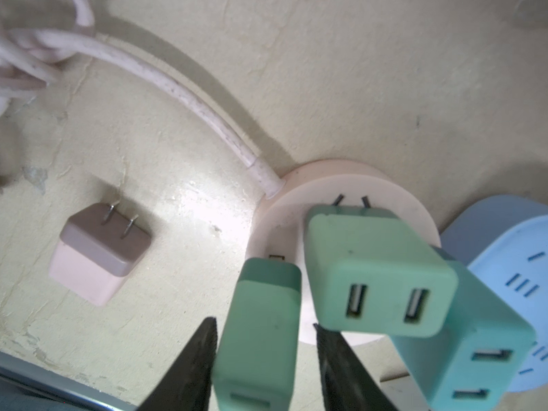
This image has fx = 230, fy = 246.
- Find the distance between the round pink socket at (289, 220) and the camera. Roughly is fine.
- 11cm
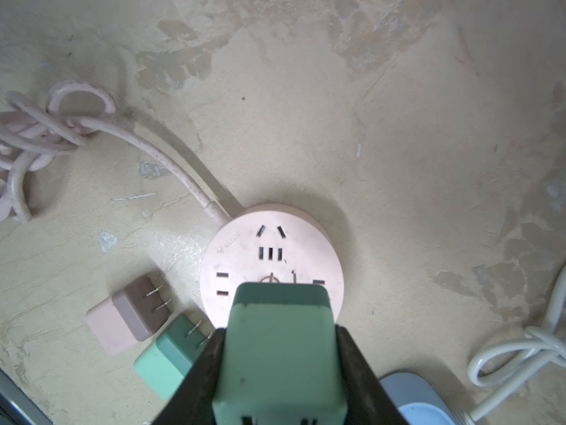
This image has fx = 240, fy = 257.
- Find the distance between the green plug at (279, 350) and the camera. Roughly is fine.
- 8cm
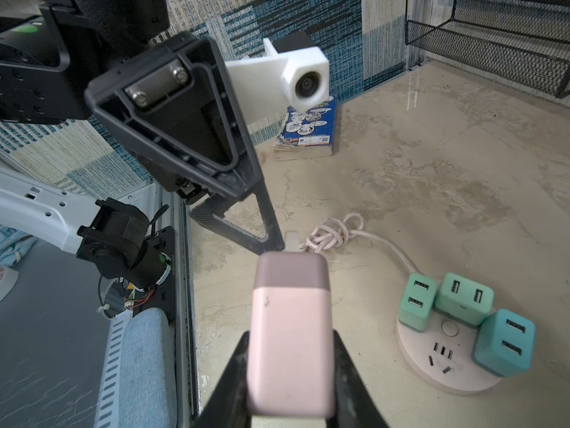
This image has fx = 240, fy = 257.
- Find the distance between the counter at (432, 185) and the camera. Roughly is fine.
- 39cm
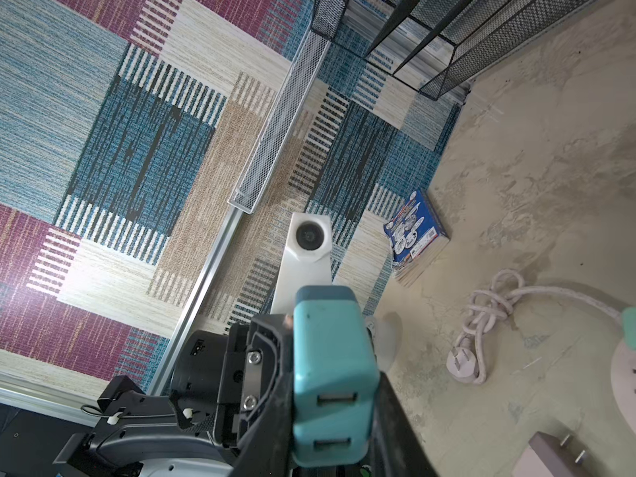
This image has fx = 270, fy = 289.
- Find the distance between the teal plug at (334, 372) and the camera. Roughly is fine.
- 8cm
